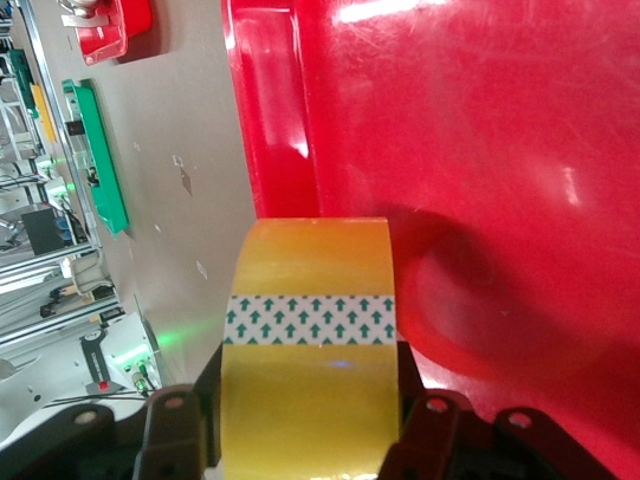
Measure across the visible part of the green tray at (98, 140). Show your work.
Actual size ~ 29.7 cm
Edges: (77, 86), (117, 232)
Size in the image = sqrt((117 - 77)**2 + (232 - 86)**2) = 151 px
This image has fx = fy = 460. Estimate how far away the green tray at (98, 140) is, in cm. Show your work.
Distance = focal length * actual size / size in the image = 460 * 29.7 / 151 = 90.5 cm
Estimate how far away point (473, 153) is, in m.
0.158
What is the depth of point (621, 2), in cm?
10.8
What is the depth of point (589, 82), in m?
0.119
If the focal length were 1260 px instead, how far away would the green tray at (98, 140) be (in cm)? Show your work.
Distance = focal length * actual size / size in the image = 1260 * 29.7 / 151 = 247.8 cm
